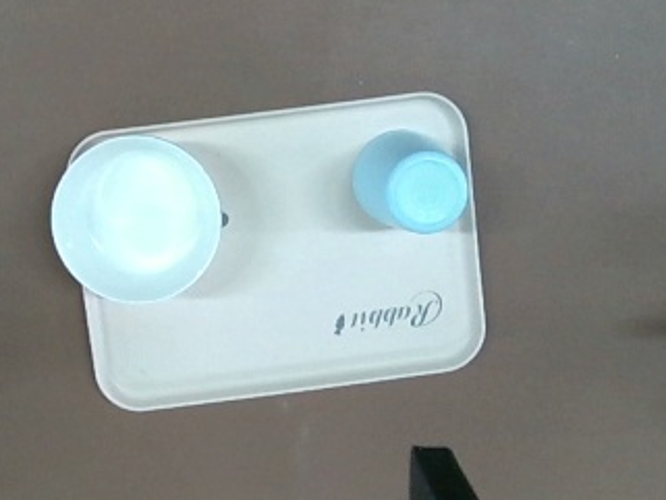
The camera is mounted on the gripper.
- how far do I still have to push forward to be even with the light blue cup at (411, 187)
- 0.362 metres
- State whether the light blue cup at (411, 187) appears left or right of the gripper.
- right
